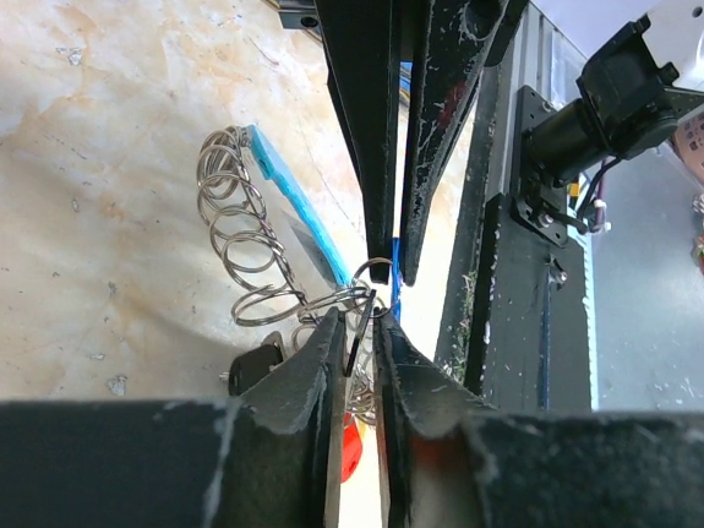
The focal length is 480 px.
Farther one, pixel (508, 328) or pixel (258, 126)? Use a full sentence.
Out of pixel (508, 328) and pixel (258, 126), the one further from the camera is pixel (508, 328).
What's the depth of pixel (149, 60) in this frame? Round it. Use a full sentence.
Looking through the camera, pixel (149, 60) is about 27 centimetres away.
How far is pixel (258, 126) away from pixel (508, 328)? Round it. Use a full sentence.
The estimated distance from pixel (508, 328) to pixel (258, 126) is 23 centimetres.
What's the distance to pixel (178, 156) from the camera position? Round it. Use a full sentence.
In camera coordinates, pixel (178, 156) has a depth of 26 centimetres.
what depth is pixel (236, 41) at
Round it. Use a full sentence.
Pixel (236, 41) appears at a camera distance of 32 centimetres.
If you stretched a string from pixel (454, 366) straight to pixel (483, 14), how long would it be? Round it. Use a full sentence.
The vector from pixel (454, 366) to pixel (483, 14) has a length of 27 centimetres.
